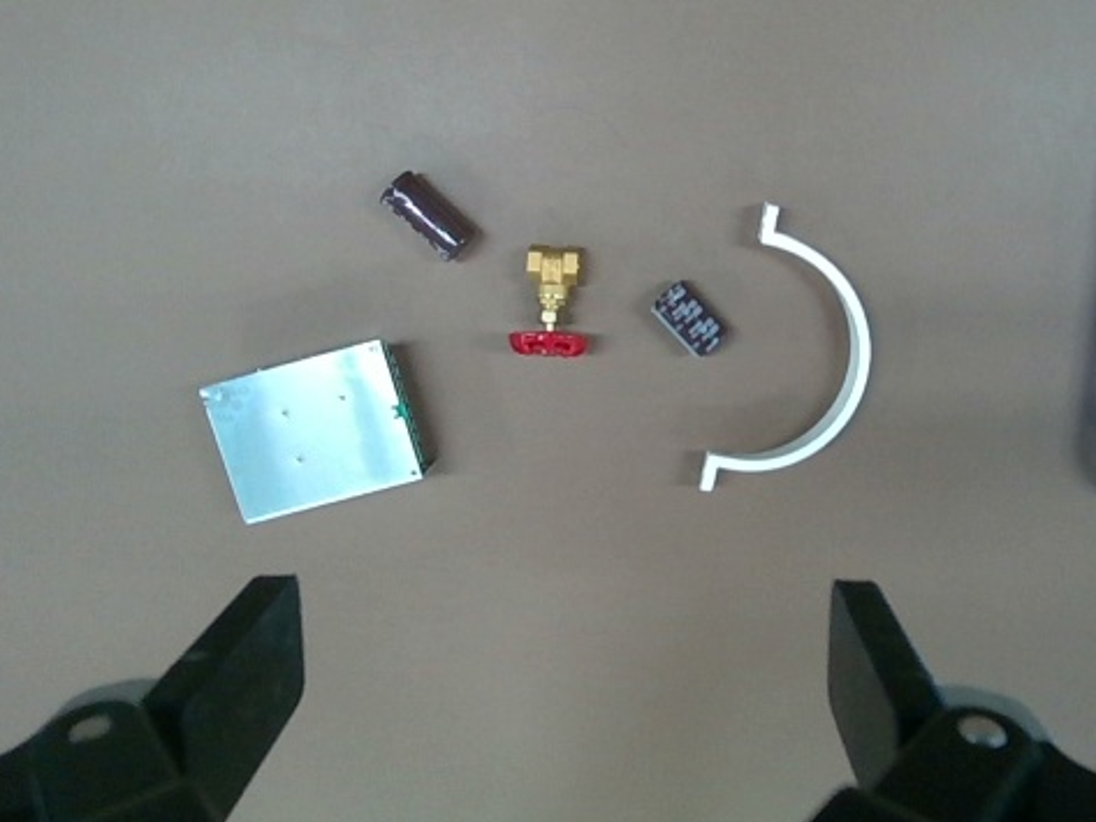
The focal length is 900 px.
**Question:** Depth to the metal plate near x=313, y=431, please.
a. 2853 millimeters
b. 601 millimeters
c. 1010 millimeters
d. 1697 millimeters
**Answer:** b.

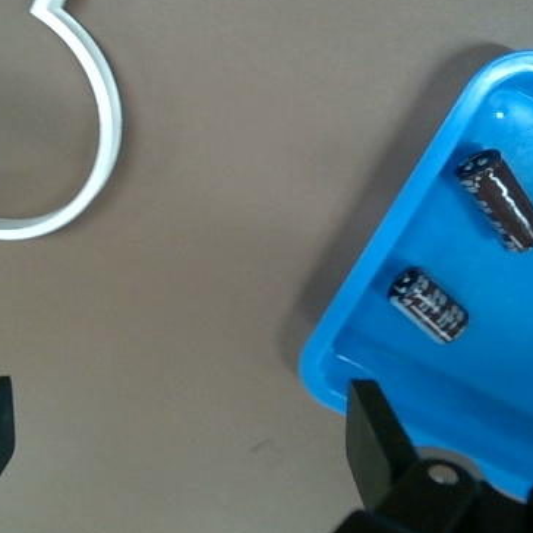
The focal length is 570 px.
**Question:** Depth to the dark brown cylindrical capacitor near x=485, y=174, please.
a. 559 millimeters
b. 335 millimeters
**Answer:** b.

